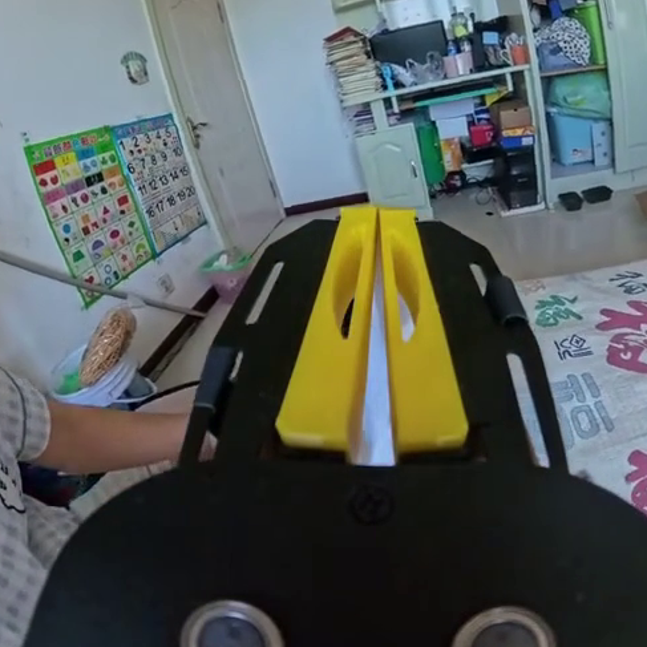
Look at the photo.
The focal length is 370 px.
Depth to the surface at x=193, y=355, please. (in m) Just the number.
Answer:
1.80
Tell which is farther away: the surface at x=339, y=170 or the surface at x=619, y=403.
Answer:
surface at x=339, y=170
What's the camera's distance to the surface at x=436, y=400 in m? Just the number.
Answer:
0.07
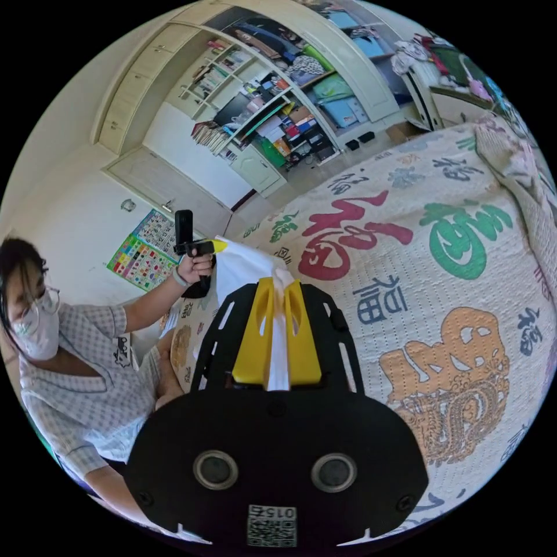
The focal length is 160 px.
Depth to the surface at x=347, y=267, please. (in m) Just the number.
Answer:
0.25
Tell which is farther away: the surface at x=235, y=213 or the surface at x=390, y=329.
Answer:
surface at x=235, y=213
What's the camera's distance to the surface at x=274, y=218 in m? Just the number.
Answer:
0.51
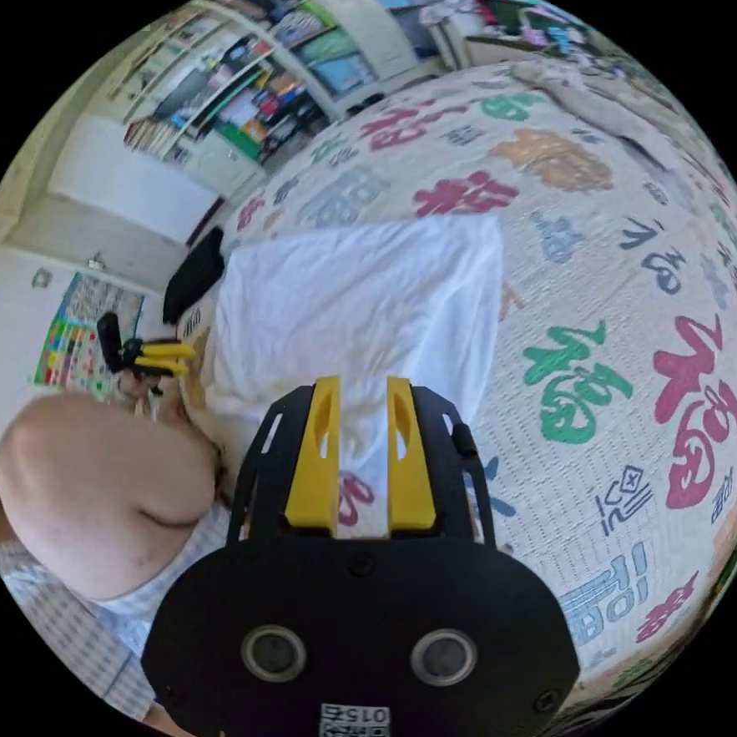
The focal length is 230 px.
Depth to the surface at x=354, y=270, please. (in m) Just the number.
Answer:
0.29
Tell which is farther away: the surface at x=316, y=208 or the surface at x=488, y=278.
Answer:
surface at x=316, y=208
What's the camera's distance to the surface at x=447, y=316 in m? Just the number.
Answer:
0.22
